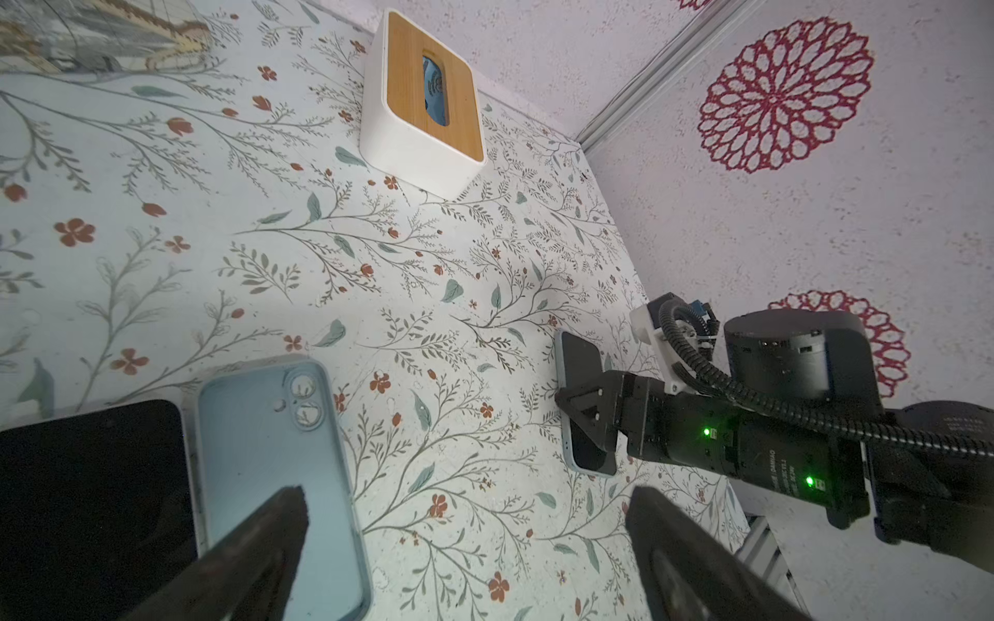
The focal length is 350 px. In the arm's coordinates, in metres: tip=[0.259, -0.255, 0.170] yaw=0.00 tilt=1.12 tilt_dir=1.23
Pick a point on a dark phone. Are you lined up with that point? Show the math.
Dark phone: pixel (91, 484)
Spot straight below the gripper: (308, 525)
Offset right in the image ≈ -0.102 m
Offset up in the image ≈ 0.014 m
Image right, in the arm's axes = (cos(yaw), sin(yaw)) = (cos(0.00), sin(0.00)) = (1.000, 0.000)
Image up, in the arm's axes = (-sin(yaw), cos(yaw)) = (0.000, 1.000)
Move = offset right × image right + offset up × image up = -0.102 × (1.000, 0.000) + 0.014 × (0.000, 1.000) = (-0.102, 0.014) m
Goal = tip + move = (0.259, -0.255) + (-0.102, 0.014) = (0.157, -0.241) m
Distance to move = √((-0.102)² + 0.014²) = 0.103 m
Lined up (within 0.02 m)? 0.103 ≥ 0.02, so no
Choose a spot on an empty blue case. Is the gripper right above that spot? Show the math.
Empty blue case: pixel (269, 457)
Spot straight below the gripper: (308, 525)
Offset right in the image ≈ -0.030 m
Offset up in the image ≈ 0.033 m
Image right, in the arm's axes = (cos(yaw), sin(yaw)) = (cos(0.00), sin(0.00)) = (1.000, 0.000)
Image up, in the arm's axes = (-sin(yaw), cos(yaw)) = (0.000, 1.000)
Move = offset right × image right + offset up × image up = -0.030 × (1.000, 0.000) + 0.033 × (0.000, 1.000) = (-0.030, 0.033) m
Goal = tip + move = (0.259, -0.255) + (-0.030, 0.033) = (0.229, -0.222) m
Distance to move = √((-0.030)² + 0.033²) = 0.045 m
Lined up (within 0.02 m)? 0.045 ≥ 0.02, so no
